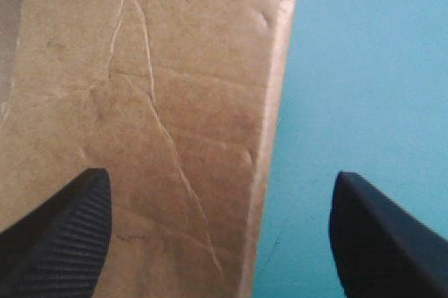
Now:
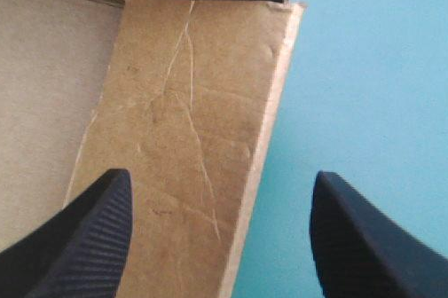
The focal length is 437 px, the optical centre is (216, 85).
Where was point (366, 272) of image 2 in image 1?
on the gripper
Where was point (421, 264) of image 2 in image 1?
on the gripper
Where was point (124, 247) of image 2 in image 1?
on the gripper
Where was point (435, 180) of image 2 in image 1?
[325, 81]
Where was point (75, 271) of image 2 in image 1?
on the gripper
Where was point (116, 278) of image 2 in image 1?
on the gripper
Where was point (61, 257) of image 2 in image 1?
on the gripper
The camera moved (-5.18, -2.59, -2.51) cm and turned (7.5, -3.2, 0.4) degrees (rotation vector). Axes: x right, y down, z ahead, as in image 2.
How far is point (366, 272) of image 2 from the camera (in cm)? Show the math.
Same point in image 1: it moves with the camera, so can't triangulate
Estimated depth ≈ 8.3 cm
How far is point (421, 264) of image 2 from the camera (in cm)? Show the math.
Same point in image 1: it moves with the camera, so can't triangulate
Estimated depth ≈ 7.6 cm
